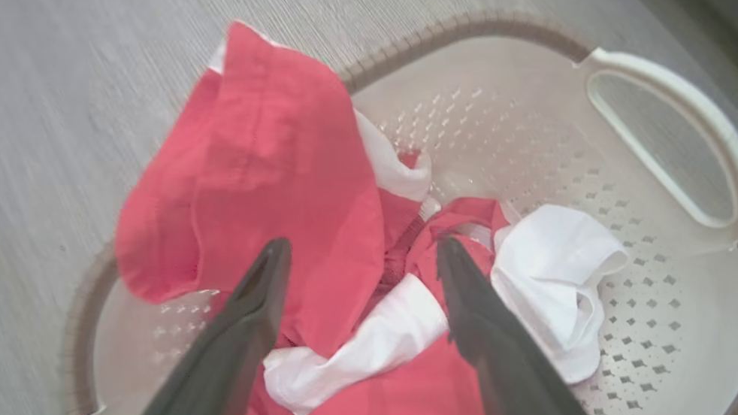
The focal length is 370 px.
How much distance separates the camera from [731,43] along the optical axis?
313mm

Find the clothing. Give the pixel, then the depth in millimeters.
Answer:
[272, 170], 176 millimeters

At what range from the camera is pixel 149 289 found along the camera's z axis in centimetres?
17.3

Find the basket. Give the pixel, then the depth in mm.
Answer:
(670, 365), 191 mm

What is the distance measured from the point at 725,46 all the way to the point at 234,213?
452 mm

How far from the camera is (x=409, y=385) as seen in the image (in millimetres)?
224

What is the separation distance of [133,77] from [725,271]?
1.592 ft

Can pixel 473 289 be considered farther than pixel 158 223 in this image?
No

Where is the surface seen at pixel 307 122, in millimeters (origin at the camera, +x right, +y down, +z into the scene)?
(-30, -42, 177)

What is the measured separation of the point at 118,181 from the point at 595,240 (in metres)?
0.395

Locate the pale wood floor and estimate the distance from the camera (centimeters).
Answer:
(9, 95), 35.6 centimeters

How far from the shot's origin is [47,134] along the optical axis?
0.349 metres

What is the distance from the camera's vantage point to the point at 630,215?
0.674 ft

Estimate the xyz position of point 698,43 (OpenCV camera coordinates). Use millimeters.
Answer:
(329, -165, 345)

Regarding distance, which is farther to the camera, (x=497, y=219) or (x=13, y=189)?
(x=13, y=189)

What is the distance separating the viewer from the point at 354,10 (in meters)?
0.392

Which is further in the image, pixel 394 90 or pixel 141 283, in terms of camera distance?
pixel 394 90

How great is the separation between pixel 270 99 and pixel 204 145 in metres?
0.036

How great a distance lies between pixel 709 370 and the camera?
0.570 feet

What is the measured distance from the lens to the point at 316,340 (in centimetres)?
23.0
